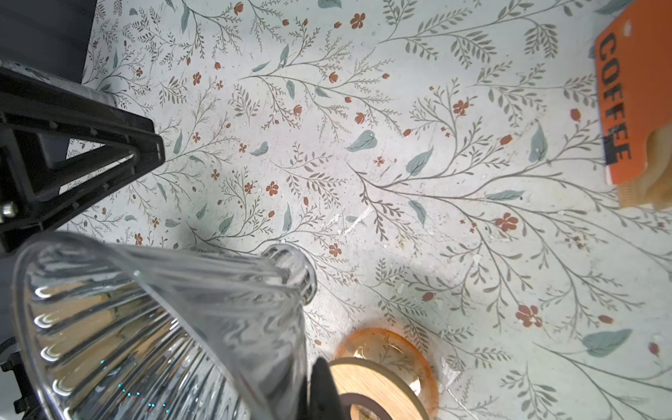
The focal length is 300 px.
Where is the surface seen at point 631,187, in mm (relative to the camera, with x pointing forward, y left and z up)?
(245, -209, 16)

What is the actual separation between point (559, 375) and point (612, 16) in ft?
0.90

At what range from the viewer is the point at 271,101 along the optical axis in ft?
1.21

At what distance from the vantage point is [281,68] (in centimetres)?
36.6

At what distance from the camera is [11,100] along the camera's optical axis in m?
0.11

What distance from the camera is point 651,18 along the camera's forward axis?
205 millimetres

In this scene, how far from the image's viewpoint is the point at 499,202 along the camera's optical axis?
29.1 cm

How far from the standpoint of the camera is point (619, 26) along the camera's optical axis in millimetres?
236

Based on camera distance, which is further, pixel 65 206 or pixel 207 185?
pixel 207 185

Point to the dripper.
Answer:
(164, 350)

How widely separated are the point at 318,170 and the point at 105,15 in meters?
0.49

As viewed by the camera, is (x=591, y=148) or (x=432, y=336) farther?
(x=432, y=336)

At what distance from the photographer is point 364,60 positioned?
1.088ft

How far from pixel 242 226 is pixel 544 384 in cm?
33.4

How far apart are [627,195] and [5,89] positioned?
1.315 feet

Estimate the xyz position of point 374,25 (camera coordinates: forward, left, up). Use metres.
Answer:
(0.328, -0.039, 0.186)

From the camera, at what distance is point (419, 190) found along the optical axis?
1.029 feet

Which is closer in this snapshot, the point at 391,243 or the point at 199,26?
the point at 391,243
